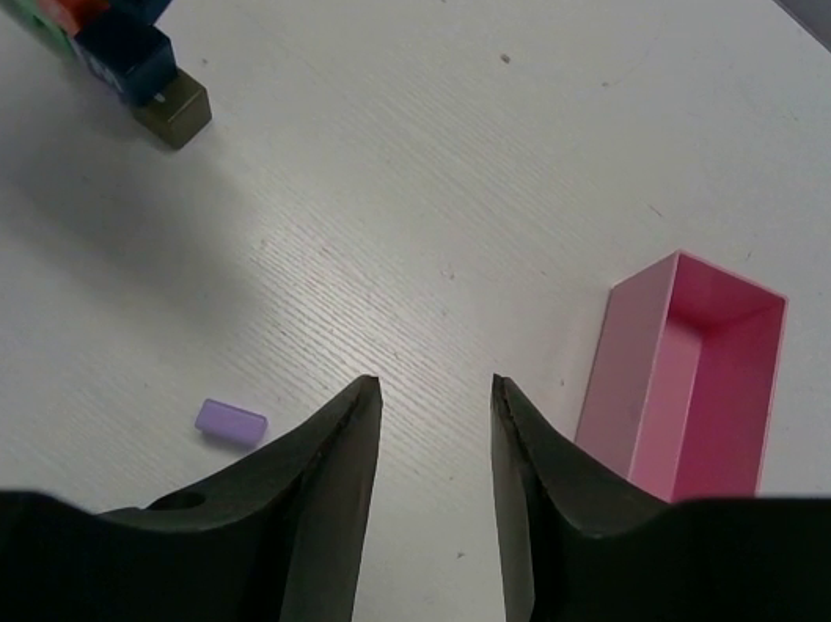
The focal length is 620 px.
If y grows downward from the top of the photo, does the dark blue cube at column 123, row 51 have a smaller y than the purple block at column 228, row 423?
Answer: yes
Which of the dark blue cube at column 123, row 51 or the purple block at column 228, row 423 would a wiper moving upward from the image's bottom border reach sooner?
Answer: the purple block
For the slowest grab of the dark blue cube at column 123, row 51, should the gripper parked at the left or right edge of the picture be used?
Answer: right
